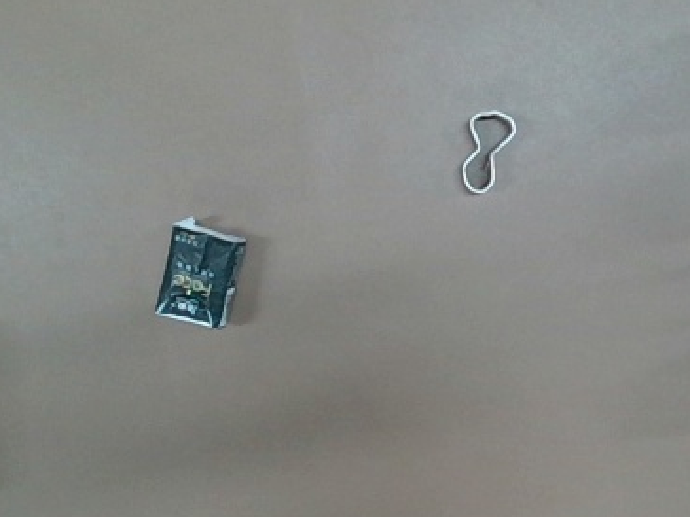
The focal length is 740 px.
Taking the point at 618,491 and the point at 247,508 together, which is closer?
the point at 618,491

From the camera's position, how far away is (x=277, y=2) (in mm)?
587

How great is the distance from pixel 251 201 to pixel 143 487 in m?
0.271

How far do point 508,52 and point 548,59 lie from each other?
1.23 inches

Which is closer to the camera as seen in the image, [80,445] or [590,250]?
[590,250]

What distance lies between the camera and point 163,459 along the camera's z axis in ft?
2.127

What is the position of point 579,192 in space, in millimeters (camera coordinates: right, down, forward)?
(186, -53, 572)

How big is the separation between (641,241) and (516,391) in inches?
6.31

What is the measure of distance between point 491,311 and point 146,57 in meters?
0.335

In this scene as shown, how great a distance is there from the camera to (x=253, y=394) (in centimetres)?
63.1

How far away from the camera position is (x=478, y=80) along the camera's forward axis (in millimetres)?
573

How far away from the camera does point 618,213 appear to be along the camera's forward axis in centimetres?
57.0

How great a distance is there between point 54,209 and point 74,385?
0.488 feet

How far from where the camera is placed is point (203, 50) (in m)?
0.599

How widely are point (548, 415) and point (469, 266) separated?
0.477 ft

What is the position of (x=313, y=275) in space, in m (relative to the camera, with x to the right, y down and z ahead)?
(-0.024, 0.015, 0.610)

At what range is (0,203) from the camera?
637 millimetres

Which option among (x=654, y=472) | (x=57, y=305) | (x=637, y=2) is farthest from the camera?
(x=57, y=305)

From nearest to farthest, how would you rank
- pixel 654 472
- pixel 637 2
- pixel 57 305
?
pixel 637 2 < pixel 654 472 < pixel 57 305

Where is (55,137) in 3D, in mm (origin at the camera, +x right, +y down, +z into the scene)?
(-226, -94, 624)

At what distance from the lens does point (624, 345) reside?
581 mm

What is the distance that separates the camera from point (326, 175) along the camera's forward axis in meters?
0.599

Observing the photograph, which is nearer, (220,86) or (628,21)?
(628,21)
